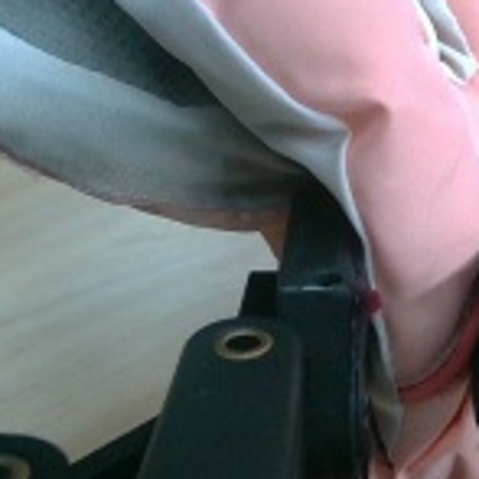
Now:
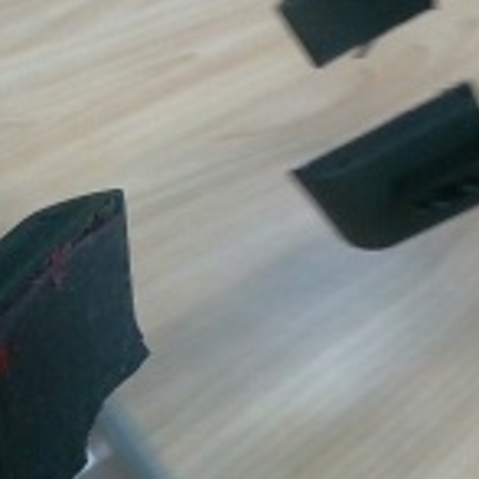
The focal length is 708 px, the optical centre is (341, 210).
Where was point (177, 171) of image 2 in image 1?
[58, 286]
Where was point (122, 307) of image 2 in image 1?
on the gripper
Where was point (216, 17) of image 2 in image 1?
hidden
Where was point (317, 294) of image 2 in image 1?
hidden
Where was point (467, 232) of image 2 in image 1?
hidden
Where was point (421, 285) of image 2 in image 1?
hidden
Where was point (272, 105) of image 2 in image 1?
hidden
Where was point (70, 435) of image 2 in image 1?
on the gripper
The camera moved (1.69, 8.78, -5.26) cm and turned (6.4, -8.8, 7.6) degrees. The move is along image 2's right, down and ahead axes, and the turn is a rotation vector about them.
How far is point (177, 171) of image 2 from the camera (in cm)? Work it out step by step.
Same point in image 1: (58, 286)
Lens distortion: small
Without the rotation = (58, 286) rotated by (-6.4, 8.8, -7.6) degrees = (190, 391)
Parallax in y = 391 - 171 = 220 px
Pixels from centre = 391 - 210 = 181 px
Depth = (focal length × move down - pixels from centre × move ahead) / parallax = (708 × 8.78 - 181 × (-5.26)) / 220 = (6216.24 - (-952.06)) / 220 = 7168.3 / 220 = 32.6 cm
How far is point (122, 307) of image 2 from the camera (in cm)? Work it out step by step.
Same point in image 1: it moves with the camera, so can't triangulate
Estimated depth ≈ 9.5 cm
